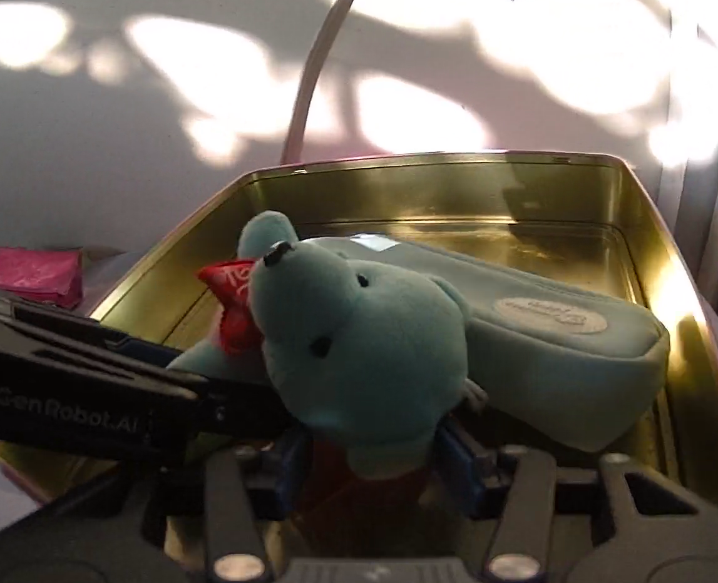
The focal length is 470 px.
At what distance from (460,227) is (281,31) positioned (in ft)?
0.730

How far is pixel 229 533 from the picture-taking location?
0.201 ft

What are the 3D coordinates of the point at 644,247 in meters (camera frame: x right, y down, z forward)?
(0.170, -0.029, 0.241)

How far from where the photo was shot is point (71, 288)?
36.5cm

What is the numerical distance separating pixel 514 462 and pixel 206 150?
0.406m

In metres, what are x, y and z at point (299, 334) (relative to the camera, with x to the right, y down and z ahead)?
(-0.016, 0.012, 0.124)

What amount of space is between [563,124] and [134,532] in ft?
1.423

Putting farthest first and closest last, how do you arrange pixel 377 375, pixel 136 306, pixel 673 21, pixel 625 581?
1. pixel 673 21
2. pixel 136 306
3. pixel 377 375
4. pixel 625 581

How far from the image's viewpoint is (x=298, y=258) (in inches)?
4.81

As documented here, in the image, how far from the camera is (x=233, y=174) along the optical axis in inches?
16.77

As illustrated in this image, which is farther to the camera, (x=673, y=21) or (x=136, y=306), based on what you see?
(x=673, y=21)

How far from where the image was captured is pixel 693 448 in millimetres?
138

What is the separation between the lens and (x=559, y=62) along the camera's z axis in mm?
345

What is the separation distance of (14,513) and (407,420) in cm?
26.0

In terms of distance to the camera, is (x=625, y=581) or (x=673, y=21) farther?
(x=673, y=21)

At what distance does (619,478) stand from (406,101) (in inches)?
14.45

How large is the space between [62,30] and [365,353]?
0.447 metres

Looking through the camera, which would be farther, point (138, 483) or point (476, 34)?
point (476, 34)

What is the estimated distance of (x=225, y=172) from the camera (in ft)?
1.396

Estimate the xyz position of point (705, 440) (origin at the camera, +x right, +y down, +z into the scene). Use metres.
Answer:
(0.126, 0.052, 0.128)

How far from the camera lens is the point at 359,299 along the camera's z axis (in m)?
0.127

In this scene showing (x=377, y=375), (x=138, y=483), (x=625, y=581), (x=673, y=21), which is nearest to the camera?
(x=625, y=581)

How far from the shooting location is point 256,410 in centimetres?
12.5
